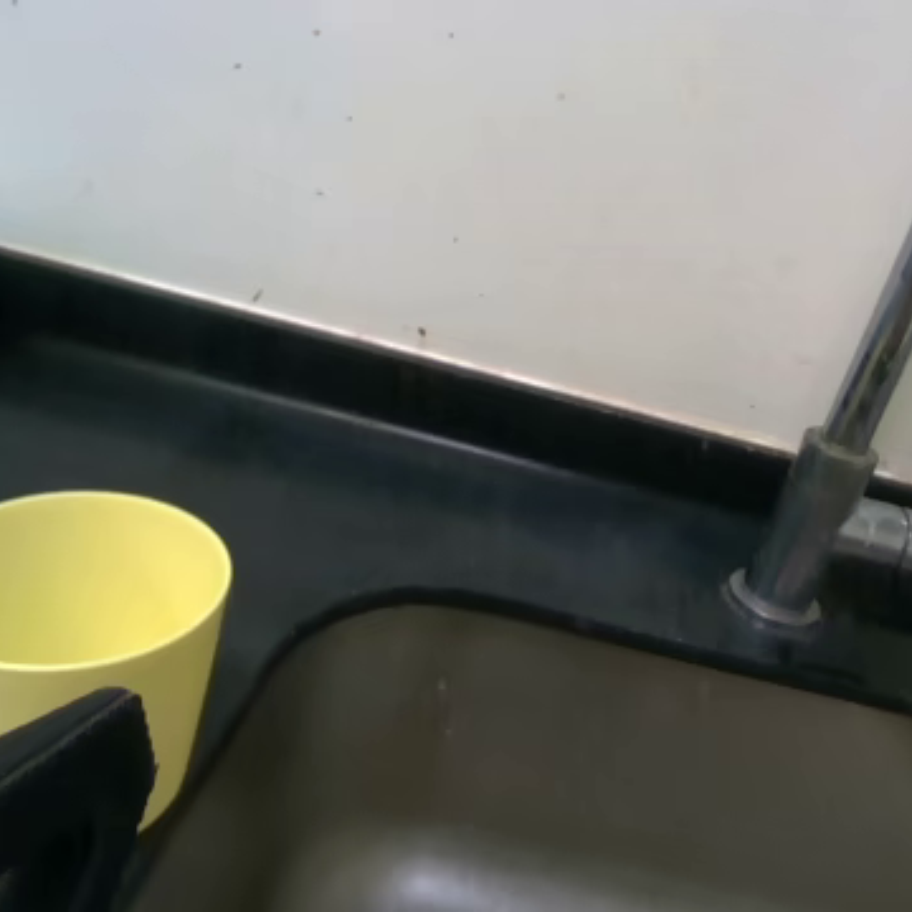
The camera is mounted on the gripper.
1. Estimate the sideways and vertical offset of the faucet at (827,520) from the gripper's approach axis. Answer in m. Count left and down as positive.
(-0.123, 0.132)
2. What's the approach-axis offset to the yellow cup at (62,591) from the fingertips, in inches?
5.4
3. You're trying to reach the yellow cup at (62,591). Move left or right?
left
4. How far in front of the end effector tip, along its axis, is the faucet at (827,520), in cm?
25.5
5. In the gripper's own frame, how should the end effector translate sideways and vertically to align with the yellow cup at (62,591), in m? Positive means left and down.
(0.159, 0.087)
